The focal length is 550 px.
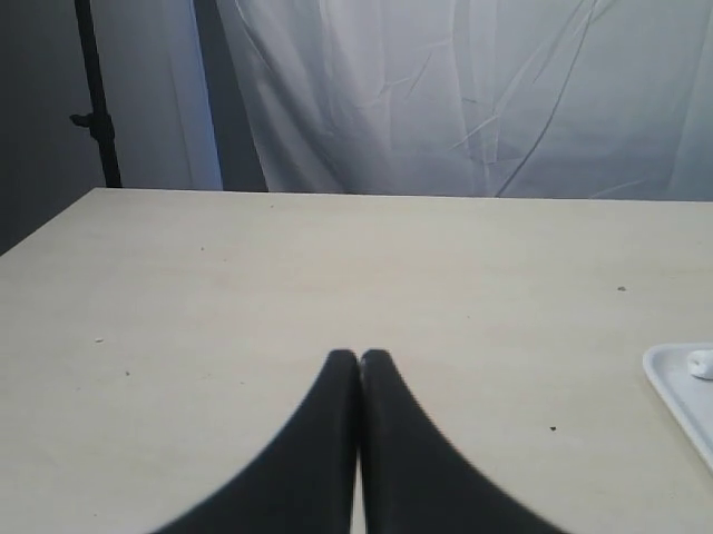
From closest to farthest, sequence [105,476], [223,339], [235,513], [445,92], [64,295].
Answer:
1. [235,513]
2. [105,476]
3. [223,339]
4. [64,295]
5. [445,92]

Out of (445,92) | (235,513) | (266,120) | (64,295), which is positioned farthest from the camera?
(266,120)

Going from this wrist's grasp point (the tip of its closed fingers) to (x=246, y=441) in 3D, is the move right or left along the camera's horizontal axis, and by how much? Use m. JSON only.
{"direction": "left", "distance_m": 0.071}

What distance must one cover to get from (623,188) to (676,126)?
0.105m

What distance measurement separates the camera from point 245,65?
0.869m

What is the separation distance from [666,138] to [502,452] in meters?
0.596

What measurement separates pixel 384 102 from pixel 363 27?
10.7 cm

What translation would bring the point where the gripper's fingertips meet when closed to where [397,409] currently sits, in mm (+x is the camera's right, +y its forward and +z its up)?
(5, -31, 5)

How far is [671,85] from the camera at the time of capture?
72.2 cm

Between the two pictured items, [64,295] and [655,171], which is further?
[655,171]

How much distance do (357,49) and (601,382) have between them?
55.5cm

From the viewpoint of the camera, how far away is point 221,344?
0.441 metres

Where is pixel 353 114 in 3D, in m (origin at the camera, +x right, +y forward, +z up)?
(-0.002, 0.825, 0.193)

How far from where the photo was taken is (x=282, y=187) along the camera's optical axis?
0.998m

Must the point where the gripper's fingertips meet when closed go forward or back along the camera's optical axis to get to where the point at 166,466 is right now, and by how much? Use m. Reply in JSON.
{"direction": "forward", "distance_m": 0.218}

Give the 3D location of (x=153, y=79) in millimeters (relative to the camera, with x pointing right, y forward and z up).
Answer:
(-318, 873, 258)

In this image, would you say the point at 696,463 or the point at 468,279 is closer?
the point at 696,463

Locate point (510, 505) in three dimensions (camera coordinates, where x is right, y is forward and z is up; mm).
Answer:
(18, 65, -31)

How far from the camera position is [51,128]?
86.7 centimetres

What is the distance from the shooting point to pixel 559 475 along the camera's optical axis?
327 millimetres

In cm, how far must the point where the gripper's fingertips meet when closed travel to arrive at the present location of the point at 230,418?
27.9

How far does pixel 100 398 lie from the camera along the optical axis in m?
0.390

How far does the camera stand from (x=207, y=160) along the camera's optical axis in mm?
1003

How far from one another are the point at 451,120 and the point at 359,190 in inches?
7.73

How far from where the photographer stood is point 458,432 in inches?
14.03

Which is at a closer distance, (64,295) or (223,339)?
(223,339)

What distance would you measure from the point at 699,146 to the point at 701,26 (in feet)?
0.520
